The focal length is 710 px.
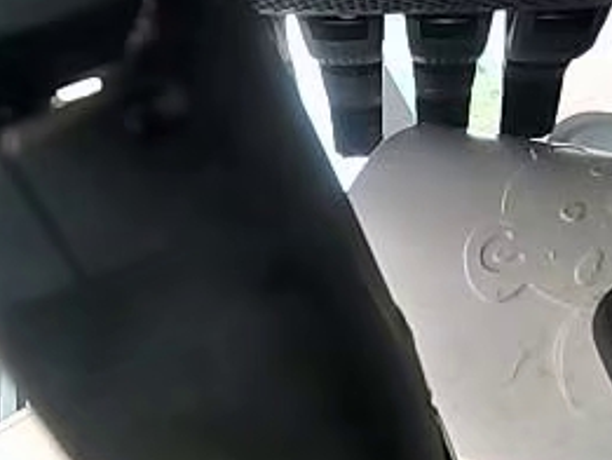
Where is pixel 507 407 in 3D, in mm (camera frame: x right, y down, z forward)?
(32, 28, 109)

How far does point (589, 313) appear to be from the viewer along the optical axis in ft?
0.348

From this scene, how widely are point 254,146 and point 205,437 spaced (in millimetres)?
24

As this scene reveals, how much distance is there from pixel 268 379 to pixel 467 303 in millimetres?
65

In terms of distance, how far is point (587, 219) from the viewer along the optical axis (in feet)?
0.375

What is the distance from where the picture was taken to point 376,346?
62mm

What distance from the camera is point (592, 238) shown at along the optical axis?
0.112m

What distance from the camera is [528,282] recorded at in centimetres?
11.3

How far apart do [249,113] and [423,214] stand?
7.8 cm

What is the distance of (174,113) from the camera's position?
0.169 feet

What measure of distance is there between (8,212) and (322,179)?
2.3cm

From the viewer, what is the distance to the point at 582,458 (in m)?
0.104

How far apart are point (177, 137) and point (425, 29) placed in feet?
0.277

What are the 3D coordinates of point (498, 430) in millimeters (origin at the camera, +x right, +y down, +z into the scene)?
(30, 32, 109)

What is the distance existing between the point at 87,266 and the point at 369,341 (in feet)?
0.077

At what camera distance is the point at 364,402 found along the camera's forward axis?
6.1 centimetres

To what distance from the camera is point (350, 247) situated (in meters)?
0.061

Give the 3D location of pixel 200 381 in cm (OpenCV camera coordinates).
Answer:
(-0.8, 1.2, 5.8)
